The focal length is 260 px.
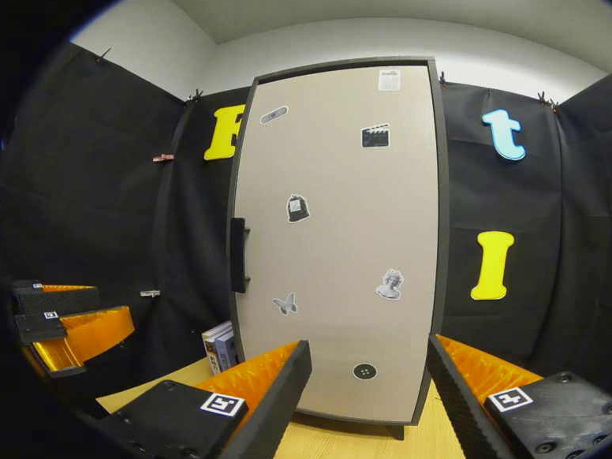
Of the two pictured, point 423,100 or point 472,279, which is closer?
point 423,100

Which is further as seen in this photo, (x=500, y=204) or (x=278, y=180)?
(x=500, y=204)

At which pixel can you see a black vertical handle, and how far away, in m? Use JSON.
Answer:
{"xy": [238, 255], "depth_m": 0.424}

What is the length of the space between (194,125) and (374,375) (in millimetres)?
1271

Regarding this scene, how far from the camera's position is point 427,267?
323mm

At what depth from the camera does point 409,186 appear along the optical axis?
333 millimetres

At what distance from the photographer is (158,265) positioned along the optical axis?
3.387 ft

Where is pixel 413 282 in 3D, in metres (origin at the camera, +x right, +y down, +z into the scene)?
(0.150, 0.087, 0.330)

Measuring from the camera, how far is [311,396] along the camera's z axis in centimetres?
39.8

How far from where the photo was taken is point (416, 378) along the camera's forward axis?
0.32 m

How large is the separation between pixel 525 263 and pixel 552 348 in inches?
17.06

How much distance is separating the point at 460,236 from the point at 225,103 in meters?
1.23

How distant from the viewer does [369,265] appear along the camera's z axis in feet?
1.17

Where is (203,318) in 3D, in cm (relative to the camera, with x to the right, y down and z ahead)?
(-48.0, 44.1, 102.7)

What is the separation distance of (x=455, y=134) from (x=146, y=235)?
4.637 feet

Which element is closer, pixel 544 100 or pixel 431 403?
pixel 431 403

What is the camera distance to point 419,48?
2.871 feet

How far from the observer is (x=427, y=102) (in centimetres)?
32.1
